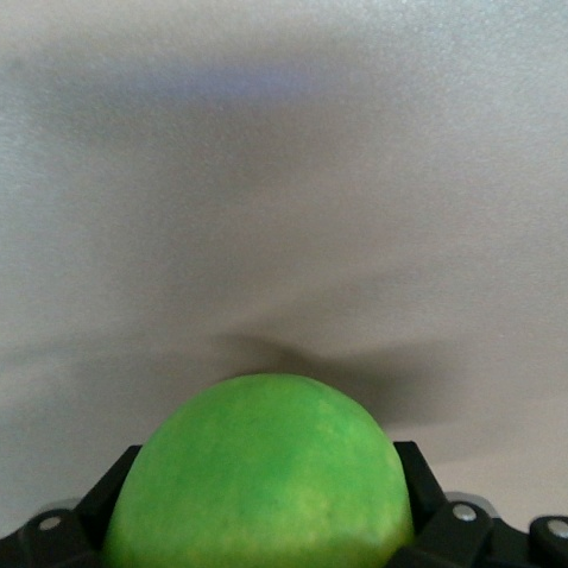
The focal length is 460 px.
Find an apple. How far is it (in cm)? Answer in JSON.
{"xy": [270, 472], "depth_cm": 10.3}
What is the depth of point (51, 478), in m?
0.196
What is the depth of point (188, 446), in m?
0.113
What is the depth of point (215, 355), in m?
0.165
